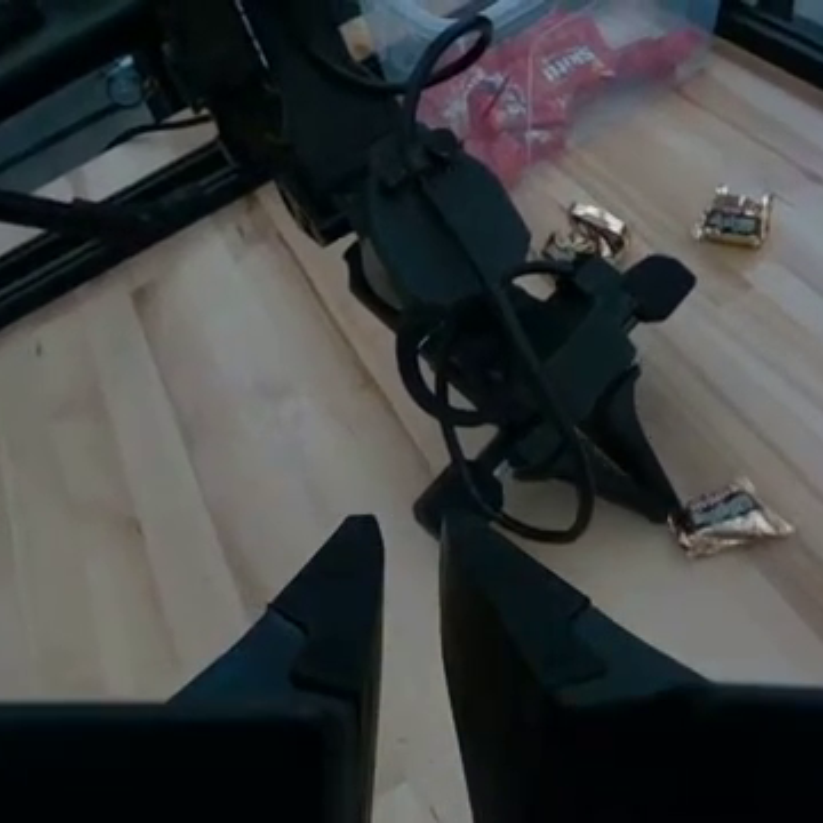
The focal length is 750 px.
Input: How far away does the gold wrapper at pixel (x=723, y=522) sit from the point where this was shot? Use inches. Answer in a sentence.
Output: The picture puts the gold wrapper at pixel (x=723, y=522) at a depth of 14.7 inches.
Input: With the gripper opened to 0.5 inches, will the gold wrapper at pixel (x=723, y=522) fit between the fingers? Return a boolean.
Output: false
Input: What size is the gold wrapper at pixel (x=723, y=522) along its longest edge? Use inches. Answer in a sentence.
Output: From one end to the other, the gold wrapper at pixel (x=723, y=522) is roughly 1.9 inches.
